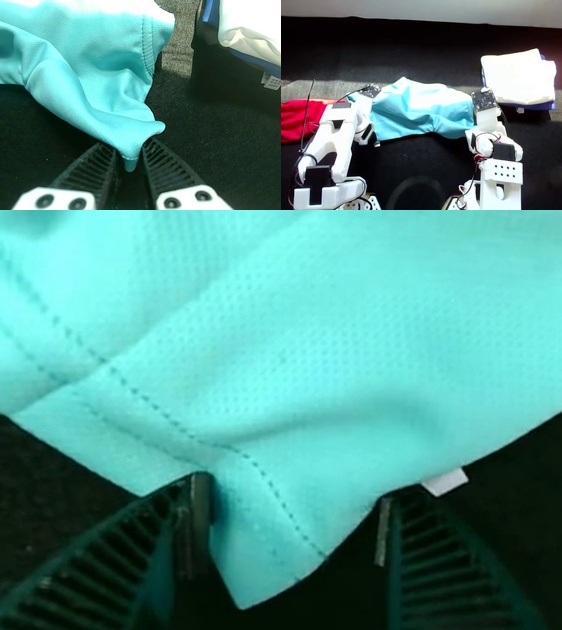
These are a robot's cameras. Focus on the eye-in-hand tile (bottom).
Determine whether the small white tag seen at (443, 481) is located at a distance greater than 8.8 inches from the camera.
No

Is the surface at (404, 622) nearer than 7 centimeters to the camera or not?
No

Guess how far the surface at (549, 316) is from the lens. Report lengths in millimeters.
About 111 millimeters.

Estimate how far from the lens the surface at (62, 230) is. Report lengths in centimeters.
10.9 centimeters.

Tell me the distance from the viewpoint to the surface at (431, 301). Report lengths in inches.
That's 4.4 inches.

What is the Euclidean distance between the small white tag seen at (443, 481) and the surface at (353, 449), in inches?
approx 0.8 inches

